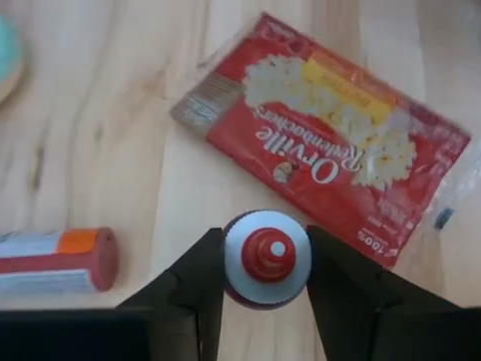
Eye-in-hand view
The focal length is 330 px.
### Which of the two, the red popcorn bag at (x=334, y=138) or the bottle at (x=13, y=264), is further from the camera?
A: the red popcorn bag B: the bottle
A: the red popcorn bag

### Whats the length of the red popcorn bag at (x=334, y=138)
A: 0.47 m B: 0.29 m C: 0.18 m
C: 0.18 m

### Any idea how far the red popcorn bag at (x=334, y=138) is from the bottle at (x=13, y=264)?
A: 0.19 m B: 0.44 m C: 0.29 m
A: 0.19 m

